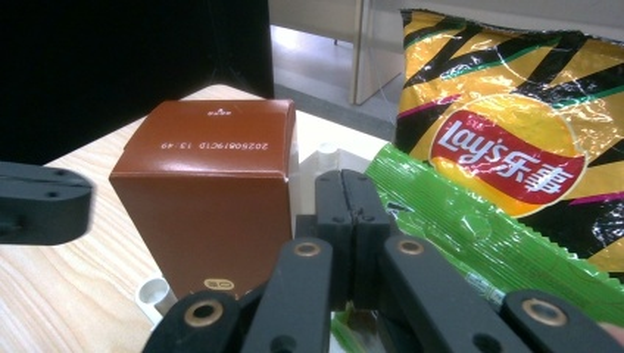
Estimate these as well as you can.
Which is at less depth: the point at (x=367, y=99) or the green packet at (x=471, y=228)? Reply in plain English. Comparing the point at (x=367, y=99) and the green packet at (x=471, y=228), the smaller distance from the camera belongs to the green packet at (x=471, y=228).
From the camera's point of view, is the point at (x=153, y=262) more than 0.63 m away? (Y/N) N
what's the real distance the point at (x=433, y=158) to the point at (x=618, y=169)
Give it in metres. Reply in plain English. The distance of the point at (x=433, y=158) from the point at (x=618, y=169) is about 0.068 m.
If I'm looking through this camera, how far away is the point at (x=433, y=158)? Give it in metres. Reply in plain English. From the viewpoint of this photo, the point at (x=433, y=158) is 0.161 m away.
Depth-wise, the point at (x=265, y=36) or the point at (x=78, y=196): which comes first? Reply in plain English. Of the point at (x=265, y=36) and the point at (x=78, y=196), nearest the camera position is the point at (x=78, y=196).
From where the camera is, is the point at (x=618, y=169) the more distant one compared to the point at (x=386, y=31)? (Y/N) N
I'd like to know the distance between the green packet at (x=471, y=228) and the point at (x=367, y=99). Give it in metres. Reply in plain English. The green packet at (x=471, y=228) and the point at (x=367, y=99) are 1.795 m apart.
